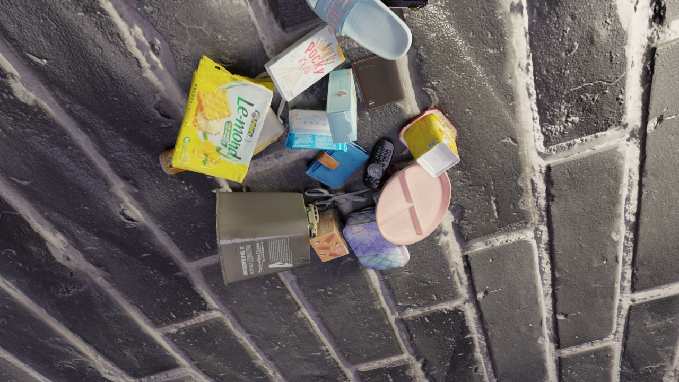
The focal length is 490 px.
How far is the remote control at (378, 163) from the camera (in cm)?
119.8
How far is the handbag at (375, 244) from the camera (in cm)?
132.7
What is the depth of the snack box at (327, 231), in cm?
130.2
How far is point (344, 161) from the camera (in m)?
1.167
